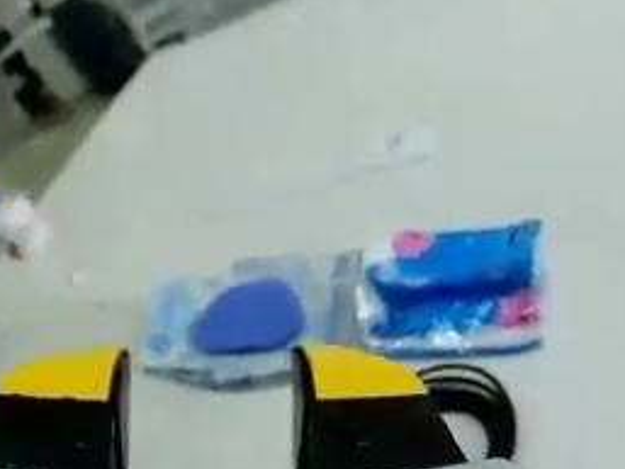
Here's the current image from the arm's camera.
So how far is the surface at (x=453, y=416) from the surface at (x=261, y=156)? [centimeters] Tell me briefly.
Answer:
~41.7 centimeters
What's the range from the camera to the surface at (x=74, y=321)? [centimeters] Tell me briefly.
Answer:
Depth: 56.8 centimeters.
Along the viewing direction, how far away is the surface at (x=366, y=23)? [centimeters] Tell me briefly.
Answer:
It's about 75.3 centimeters away.
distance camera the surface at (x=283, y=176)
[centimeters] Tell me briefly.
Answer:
Maybe 58.7 centimeters.
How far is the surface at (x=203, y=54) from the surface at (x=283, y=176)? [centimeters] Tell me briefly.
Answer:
Around 56.9 centimeters, point to point.
